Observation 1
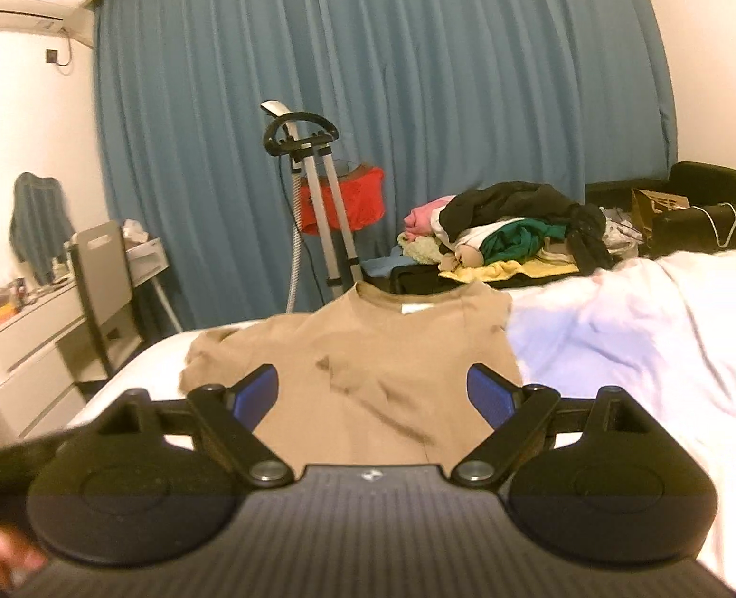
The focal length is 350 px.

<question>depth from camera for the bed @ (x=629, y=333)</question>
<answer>37 cm</answer>
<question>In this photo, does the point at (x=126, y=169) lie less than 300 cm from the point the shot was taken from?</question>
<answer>yes</answer>
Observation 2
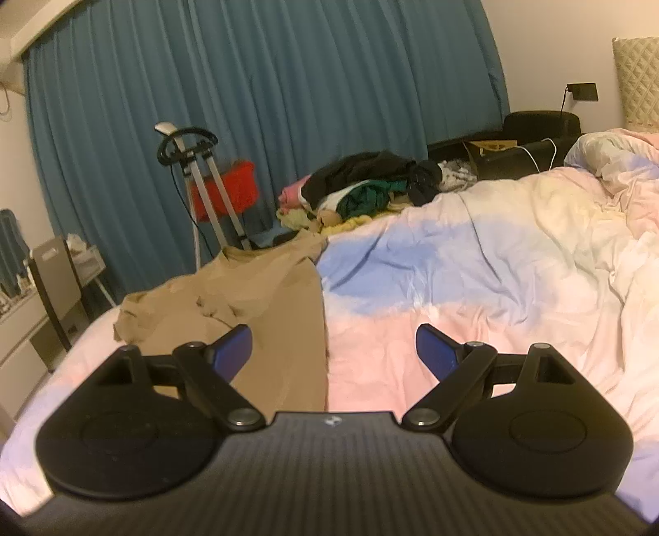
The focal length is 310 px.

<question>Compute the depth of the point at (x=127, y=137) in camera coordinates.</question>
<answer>137 cm</answer>
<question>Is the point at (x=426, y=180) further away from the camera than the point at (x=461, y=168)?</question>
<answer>no</answer>
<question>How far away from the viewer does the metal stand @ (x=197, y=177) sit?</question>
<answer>106 cm</answer>
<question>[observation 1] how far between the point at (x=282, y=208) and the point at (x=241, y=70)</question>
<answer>70 cm</answer>
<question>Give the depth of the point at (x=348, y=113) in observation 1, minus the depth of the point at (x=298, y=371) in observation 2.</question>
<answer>101 cm</answer>
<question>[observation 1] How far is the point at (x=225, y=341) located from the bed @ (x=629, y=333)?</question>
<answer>58 cm</answer>
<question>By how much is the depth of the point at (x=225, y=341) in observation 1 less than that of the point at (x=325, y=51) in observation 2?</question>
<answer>88 cm</answer>
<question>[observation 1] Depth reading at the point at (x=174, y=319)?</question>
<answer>166 cm</answer>
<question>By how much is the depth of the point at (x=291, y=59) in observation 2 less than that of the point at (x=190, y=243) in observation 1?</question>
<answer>23 cm</answer>
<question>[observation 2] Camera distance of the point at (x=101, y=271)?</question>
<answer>146 cm</answer>
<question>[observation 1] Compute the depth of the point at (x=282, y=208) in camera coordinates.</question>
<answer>153 cm</answer>
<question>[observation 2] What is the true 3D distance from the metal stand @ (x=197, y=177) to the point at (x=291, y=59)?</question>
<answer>87 cm</answer>
